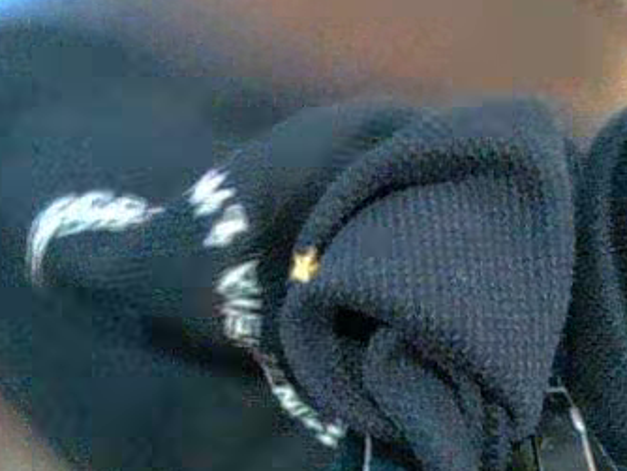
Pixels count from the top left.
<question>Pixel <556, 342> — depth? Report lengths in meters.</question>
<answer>0.086m</answer>
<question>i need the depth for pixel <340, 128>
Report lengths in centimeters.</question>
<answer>11.9cm</answer>
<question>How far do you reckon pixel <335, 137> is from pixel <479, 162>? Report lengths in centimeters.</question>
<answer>3.1cm</answer>
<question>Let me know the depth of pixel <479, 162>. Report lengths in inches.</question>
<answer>3.6in</answer>
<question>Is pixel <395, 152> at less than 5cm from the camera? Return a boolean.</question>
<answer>False</answer>
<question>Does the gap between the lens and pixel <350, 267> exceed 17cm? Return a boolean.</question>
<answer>False</answer>
